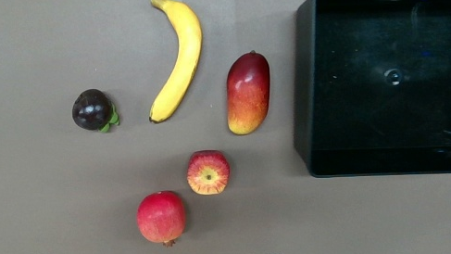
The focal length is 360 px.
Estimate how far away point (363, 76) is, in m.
0.55
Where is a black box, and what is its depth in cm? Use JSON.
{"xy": [386, 69], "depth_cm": 54.0}
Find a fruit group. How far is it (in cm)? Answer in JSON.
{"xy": [248, 78], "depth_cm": 50.7}
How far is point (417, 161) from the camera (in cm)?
49.3
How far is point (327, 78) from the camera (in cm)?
55.0
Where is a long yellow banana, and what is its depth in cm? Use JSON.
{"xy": [184, 21], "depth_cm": 52.3}
